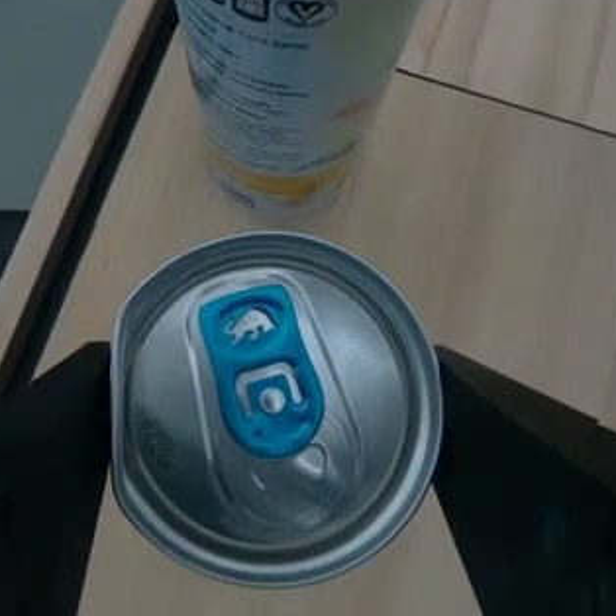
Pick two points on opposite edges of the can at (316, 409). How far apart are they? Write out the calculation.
Actual size ≈ 4.7 cm
Edge pixels: (112, 409), (440, 409)
Size in pixels = 440 - 112 = 328 px
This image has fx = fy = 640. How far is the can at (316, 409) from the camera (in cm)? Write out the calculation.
Depth = focal length × actual size / size in pixels = 640 × 4.7 / 328 = 9.2 cm
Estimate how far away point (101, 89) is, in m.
0.282
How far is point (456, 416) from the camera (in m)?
0.090
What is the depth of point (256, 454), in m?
0.088
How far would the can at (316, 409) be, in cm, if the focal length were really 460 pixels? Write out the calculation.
Depth = focal length × actual size / size in pixels = 460 × 4.7 / 328 = 6.6 cm
